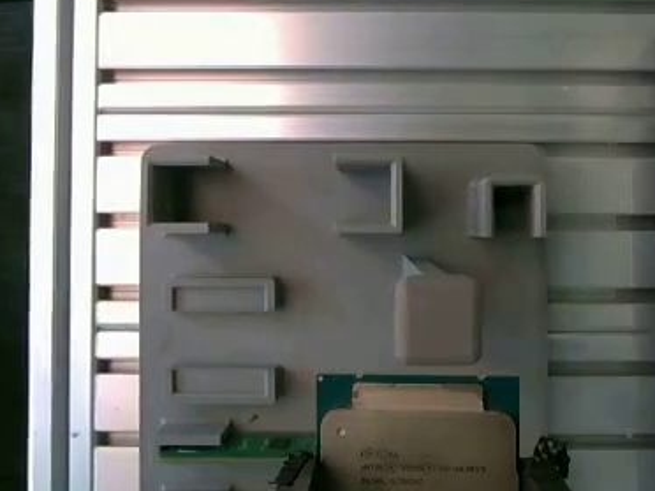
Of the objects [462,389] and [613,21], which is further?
[613,21]

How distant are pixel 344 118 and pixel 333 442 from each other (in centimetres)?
24.9

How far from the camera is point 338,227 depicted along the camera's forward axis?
1.102 ft

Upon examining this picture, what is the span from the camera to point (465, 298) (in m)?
0.232

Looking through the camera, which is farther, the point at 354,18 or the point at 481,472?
the point at 354,18

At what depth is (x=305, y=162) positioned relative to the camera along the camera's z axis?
375 mm

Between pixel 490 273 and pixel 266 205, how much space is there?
0.410ft

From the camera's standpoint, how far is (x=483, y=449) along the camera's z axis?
152mm

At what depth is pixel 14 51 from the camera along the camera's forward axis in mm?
1255

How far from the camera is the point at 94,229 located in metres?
0.392

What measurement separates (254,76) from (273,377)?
16.2 cm

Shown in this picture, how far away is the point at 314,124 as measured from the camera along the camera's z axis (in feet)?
1.246

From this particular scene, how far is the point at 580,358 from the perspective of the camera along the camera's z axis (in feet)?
1.225

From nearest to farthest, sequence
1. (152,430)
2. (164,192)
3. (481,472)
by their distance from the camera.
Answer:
(481,472)
(164,192)
(152,430)

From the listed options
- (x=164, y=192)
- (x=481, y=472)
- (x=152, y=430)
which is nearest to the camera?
(x=481, y=472)

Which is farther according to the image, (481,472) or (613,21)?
(613,21)

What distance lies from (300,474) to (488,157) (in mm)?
256

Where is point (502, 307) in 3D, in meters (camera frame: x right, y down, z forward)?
(0.094, 0.033, 0.369)

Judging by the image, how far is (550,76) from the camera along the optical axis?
1.210 feet

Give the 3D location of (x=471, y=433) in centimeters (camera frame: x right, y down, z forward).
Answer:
(3.1, 4.1, 15.3)

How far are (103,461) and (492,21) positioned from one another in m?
0.321

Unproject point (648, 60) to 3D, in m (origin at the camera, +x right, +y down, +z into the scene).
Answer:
(0.175, -0.101, 0.363)

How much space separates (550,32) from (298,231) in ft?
0.572
